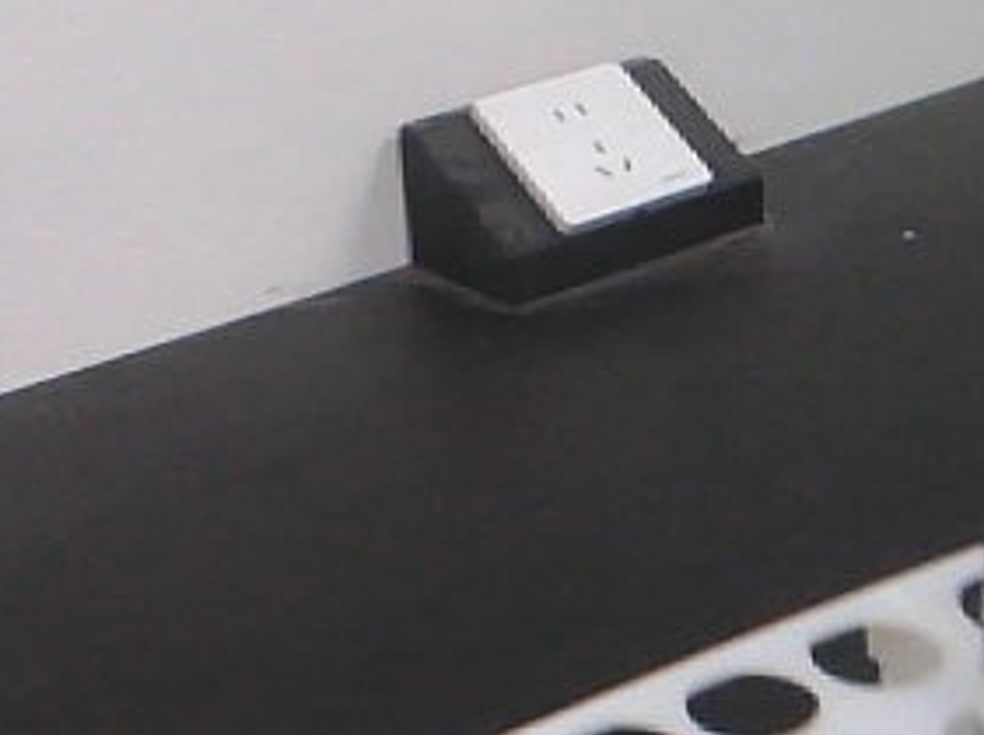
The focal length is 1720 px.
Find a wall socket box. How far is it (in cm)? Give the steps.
Location: (551, 187)
Opposite edges: (411, 232), (720, 129)
Span in the image = √((720 - 411)² + (232 - 129)²) = 326 px
Physical span ≈ 15.4 cm
Distance = focal length · physical span / span in the image = 1720 · 15.4 / 326 = 81.3 cm
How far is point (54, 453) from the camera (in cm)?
68.0
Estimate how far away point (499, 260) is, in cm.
75.9
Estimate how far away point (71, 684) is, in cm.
52.5
